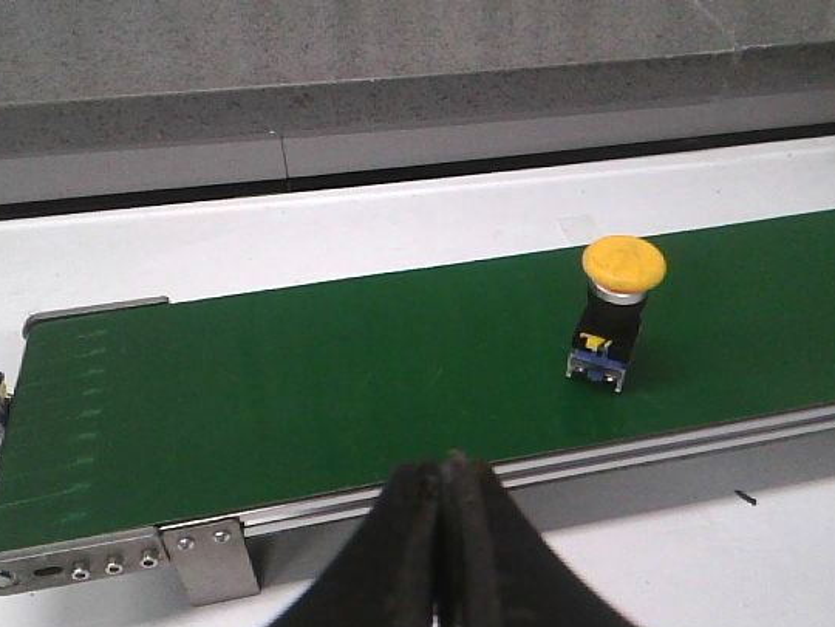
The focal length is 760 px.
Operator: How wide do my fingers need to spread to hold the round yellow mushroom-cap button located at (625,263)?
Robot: about 37 millimetres
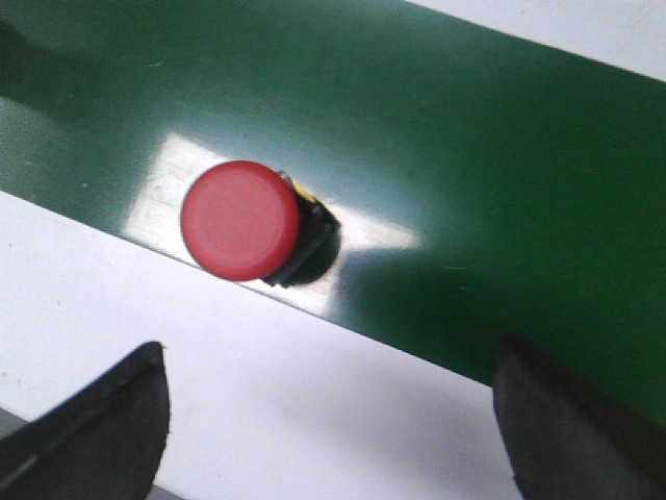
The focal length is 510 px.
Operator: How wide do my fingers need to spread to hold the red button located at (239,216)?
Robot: about 34 millimetres
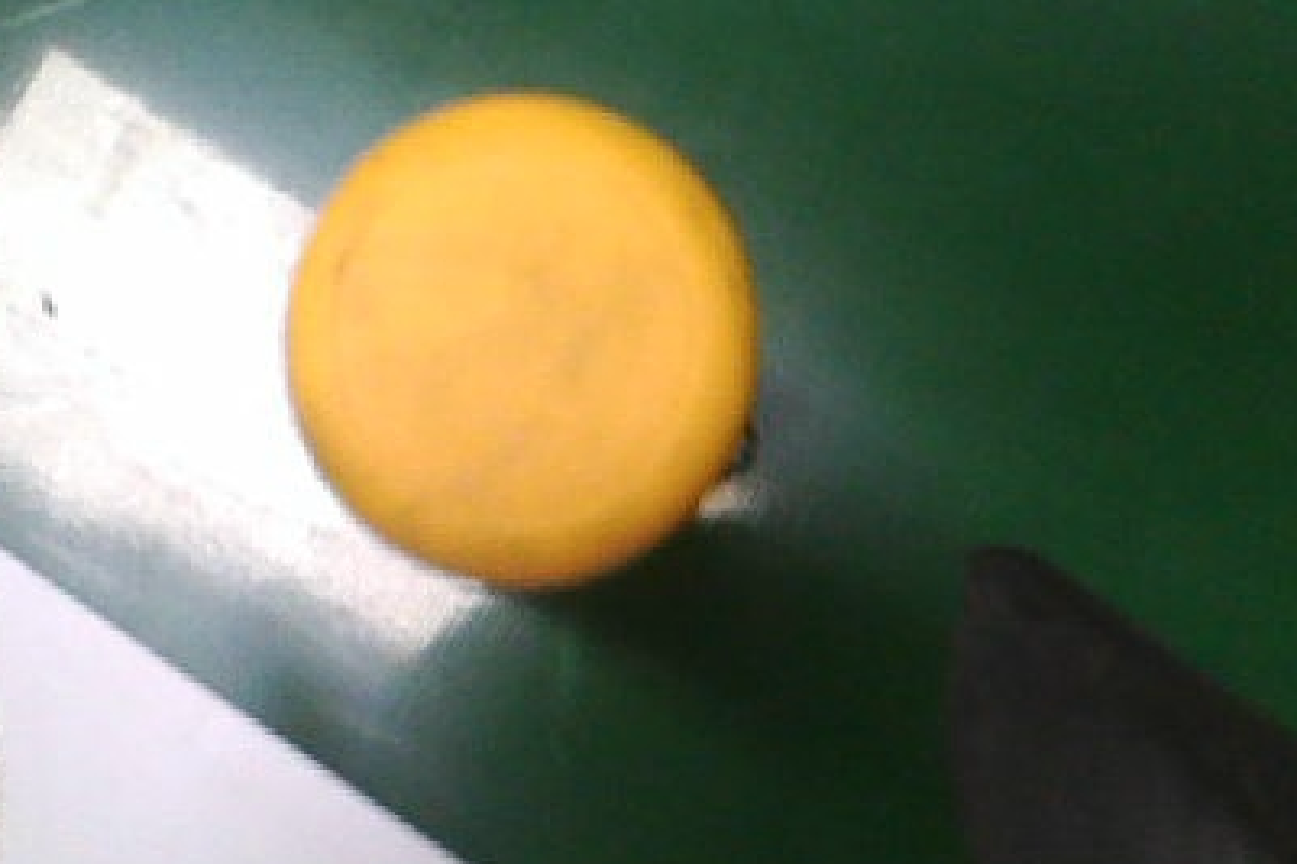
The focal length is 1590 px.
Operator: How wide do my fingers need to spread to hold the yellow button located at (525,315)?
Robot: about 35 millimetres
